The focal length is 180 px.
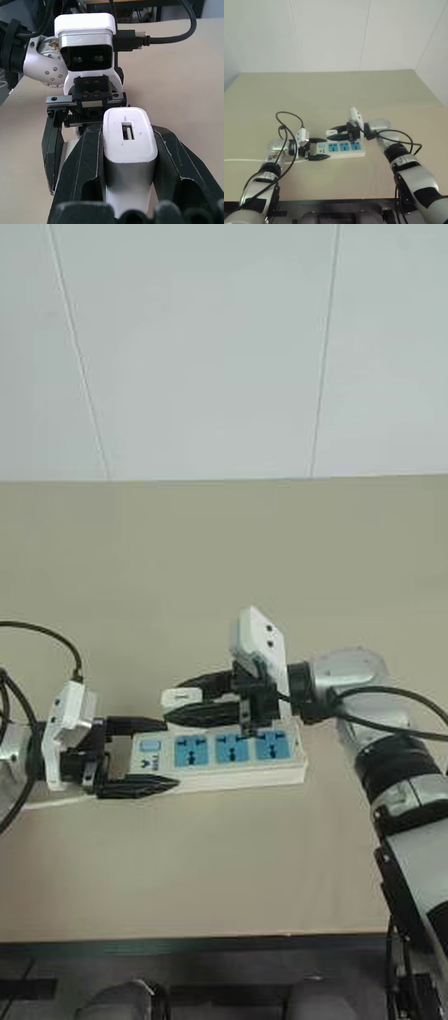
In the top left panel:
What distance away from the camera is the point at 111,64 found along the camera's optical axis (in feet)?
0.54

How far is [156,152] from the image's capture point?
2.97 inches

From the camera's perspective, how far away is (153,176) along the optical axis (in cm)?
8.0

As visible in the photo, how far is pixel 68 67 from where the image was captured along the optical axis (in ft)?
0.53

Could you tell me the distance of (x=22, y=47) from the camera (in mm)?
227

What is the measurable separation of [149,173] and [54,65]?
201 mm

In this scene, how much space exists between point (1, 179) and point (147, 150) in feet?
0.60

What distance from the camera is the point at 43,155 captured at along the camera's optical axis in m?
0.14

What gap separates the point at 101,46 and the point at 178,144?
9.7 centimetres

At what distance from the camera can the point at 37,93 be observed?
1.036ft

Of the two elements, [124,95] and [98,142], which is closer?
[98,142]

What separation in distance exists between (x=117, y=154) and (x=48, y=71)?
0.647 feet

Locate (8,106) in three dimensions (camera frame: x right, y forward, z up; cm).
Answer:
(-16.6, 29.4, 0.9)

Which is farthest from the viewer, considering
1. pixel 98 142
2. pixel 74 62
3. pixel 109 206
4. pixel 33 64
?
pixel 33 64

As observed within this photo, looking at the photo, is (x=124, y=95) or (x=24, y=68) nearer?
(x=124, y=95)

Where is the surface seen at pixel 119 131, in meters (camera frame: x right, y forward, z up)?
(0.003, 0.086, -0.009)

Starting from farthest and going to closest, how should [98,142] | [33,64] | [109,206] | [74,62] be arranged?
[33,64]
[74,62]
[98,142]
[109,206]

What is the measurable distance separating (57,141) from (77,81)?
0.06 metres

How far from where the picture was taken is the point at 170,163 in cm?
6.5

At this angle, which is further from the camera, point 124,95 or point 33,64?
point 33,64

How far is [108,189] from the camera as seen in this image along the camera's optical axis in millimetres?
83

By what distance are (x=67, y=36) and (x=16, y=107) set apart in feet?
0.66

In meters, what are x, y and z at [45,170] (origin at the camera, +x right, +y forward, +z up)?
(-0.048, 0.134, -0.043)
